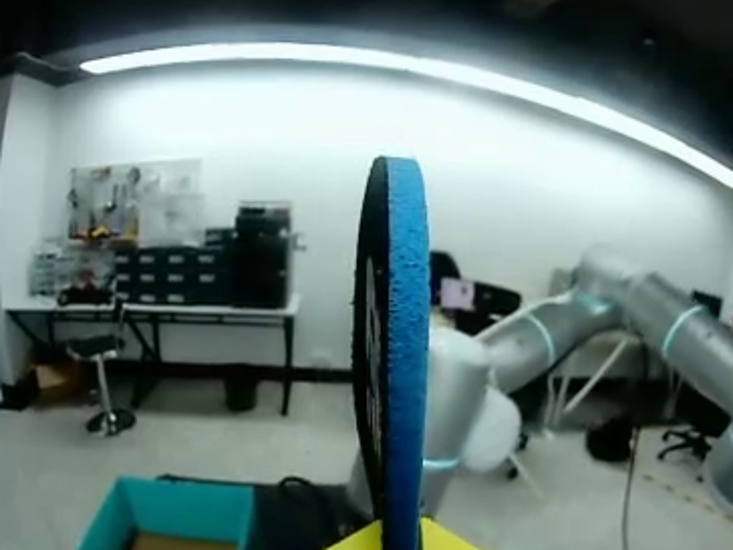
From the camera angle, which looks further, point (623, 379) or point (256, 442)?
point (623, 379)

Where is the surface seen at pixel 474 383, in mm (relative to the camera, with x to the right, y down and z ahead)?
(92, 92, 348)

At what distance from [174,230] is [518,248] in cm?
260.9

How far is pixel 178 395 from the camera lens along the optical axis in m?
2.914

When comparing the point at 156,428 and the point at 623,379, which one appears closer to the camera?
the point at 156,428

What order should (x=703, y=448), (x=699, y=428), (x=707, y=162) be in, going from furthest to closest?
(x=707, y=162) > (x=699, y=428) > (x=703, y=448)

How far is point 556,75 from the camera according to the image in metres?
2.744

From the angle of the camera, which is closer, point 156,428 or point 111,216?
point 156,428

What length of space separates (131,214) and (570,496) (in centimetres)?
364.4

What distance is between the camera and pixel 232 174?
3.040 meters

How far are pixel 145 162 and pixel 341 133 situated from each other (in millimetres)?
1532

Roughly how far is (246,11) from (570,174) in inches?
112.78

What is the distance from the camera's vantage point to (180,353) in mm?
3227

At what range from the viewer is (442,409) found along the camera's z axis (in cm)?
33.9

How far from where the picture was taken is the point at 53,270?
9.120 feet

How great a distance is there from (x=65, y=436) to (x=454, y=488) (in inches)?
98.81

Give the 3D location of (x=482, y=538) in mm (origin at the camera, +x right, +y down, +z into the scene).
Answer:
(539, 1231, 1671)

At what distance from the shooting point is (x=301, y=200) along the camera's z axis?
3.105m

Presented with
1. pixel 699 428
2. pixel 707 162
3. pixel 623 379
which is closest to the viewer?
pixel 699 428

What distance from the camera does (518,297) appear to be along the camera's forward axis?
6.682 feet

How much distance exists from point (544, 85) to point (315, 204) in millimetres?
1869

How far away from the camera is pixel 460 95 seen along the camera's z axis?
3143 millimetres

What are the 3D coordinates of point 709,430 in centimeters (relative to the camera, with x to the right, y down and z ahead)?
(289.8, 116.0, 254.6)
